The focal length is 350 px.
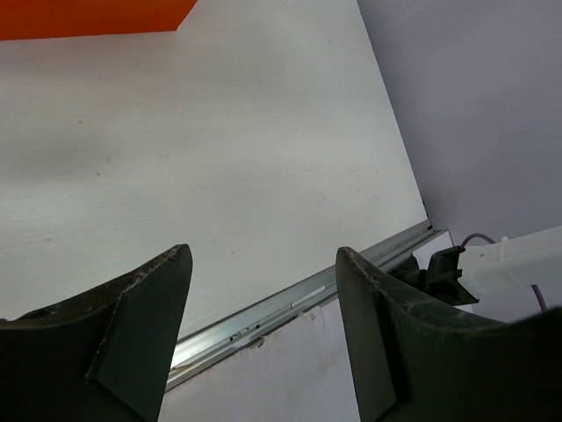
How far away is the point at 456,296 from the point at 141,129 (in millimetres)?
490

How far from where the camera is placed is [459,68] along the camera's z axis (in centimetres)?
72.4

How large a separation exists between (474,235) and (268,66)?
586mm

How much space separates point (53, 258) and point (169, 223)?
11.7cm

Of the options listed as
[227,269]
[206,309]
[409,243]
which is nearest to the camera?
[206,309]

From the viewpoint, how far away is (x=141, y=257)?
0.359 m

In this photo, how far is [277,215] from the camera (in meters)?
0.492

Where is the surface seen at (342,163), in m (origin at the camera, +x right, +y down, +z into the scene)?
(0.121, -0.092, 0.619)

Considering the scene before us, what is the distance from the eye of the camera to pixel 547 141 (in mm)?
647

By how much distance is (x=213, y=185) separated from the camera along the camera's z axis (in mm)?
435

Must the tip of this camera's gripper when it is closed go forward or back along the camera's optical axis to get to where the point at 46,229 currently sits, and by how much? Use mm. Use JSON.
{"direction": "forward", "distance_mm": 160}

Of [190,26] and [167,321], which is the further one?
[190,26]

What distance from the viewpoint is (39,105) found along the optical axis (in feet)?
1.074

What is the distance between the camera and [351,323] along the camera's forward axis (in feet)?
0.392

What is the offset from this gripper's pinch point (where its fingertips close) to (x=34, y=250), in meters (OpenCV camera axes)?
(-0.206, 0.015, 0.151)

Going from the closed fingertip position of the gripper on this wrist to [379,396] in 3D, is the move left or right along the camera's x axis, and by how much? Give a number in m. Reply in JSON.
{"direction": "right", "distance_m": 0.032}

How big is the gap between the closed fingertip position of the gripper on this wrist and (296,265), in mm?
353

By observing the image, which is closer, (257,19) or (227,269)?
(227,269)

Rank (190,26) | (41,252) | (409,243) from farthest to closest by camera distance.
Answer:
(409,243) → (190,26) → (41,252)

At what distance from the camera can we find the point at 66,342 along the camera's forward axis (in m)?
0.063

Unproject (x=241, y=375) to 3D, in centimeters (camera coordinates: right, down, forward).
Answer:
(-3.9, 18.8, 40.0)

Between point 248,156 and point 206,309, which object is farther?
point 248,156

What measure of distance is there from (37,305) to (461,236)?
81.5cm

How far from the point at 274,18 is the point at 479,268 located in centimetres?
51.0

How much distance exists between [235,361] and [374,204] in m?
0.397

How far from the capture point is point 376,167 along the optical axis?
0.690 meters

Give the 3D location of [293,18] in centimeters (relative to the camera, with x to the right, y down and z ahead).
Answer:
(3.5, -35.4, 62.0)
